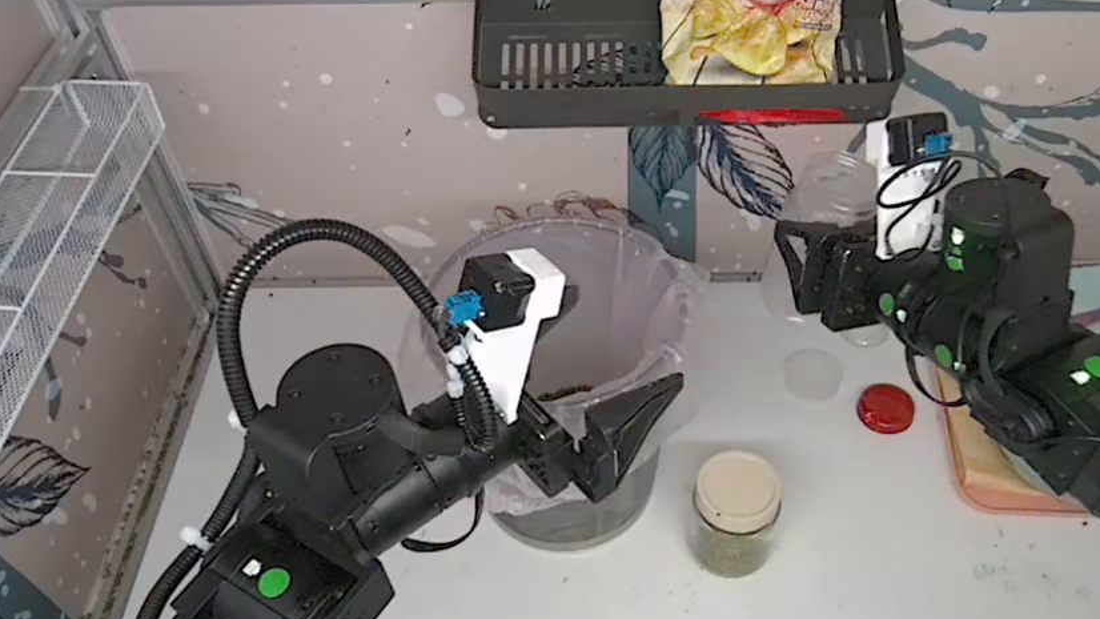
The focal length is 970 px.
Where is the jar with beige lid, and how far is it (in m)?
(738, 493), 0.908 m
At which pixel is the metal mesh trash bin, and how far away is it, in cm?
(603, 523), 96.5 cm
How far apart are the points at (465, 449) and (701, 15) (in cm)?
55.9
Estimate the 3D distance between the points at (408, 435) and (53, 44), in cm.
77.8
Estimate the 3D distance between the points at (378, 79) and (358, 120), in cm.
5.8
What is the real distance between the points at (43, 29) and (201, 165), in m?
0.223
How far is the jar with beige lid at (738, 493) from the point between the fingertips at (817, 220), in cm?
28.7
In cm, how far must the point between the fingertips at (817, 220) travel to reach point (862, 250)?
10.8
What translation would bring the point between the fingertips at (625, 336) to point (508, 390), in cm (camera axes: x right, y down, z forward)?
-6.5, 3.2, -8.0
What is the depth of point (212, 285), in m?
1.260
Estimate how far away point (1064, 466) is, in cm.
53.0
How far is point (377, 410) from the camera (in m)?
0.457
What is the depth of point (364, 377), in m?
0.473
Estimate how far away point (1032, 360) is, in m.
0.548
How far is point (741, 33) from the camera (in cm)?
90.0
